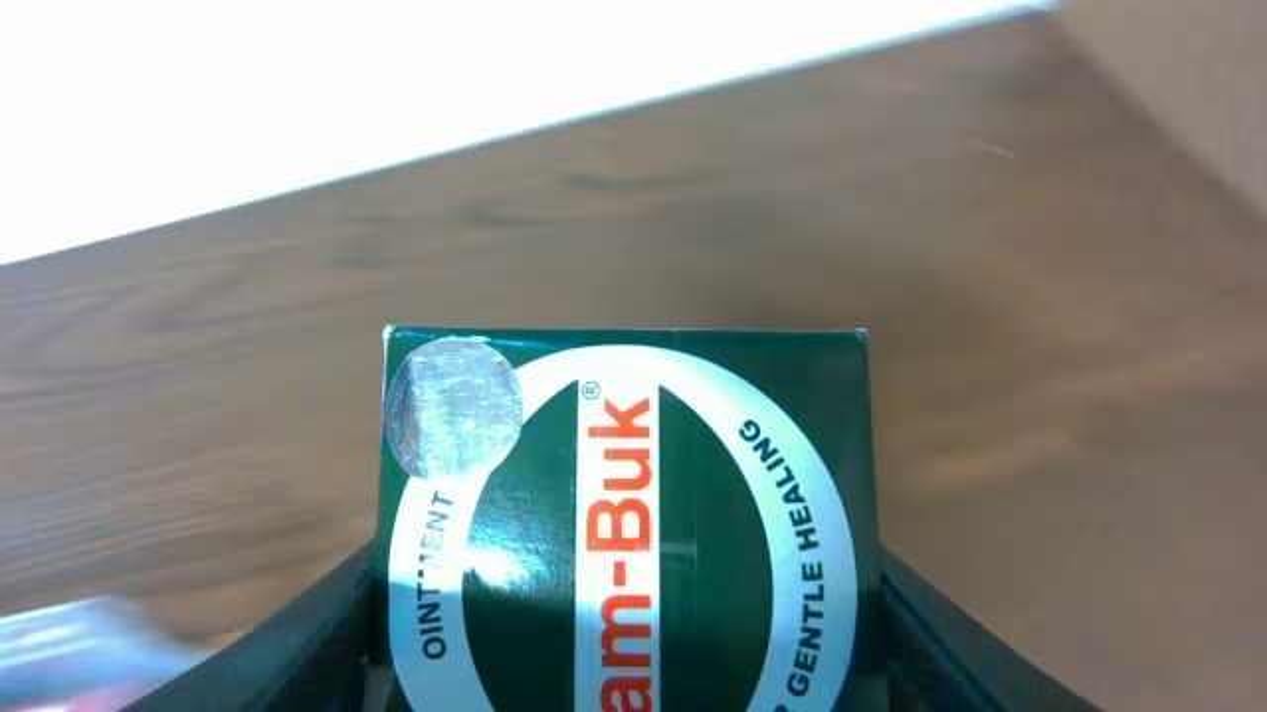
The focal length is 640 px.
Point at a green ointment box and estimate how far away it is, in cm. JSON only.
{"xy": [626, 544], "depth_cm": 7.5}
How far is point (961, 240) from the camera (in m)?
0.40
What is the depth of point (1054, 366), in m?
0.34
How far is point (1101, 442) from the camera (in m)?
0.32
